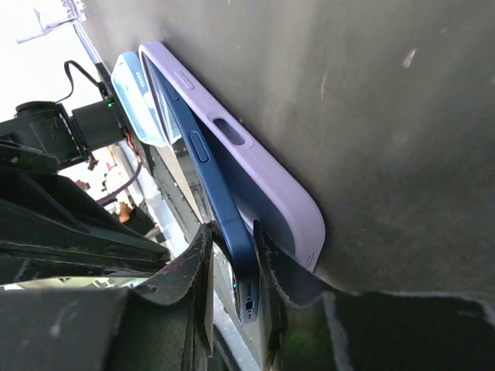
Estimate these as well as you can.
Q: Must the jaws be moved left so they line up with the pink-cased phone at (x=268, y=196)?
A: Nope
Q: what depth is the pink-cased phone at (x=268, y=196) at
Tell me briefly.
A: 10.3 centimetres from the camera.
